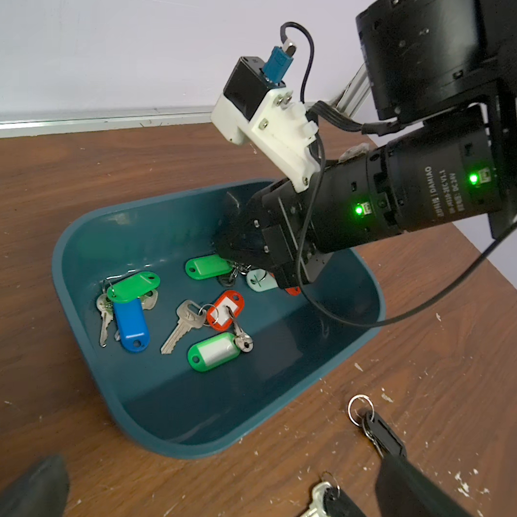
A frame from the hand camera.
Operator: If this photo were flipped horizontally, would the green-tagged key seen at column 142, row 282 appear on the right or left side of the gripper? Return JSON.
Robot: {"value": "right"}
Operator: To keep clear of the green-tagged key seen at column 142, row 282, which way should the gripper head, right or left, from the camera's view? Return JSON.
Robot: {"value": "right"}
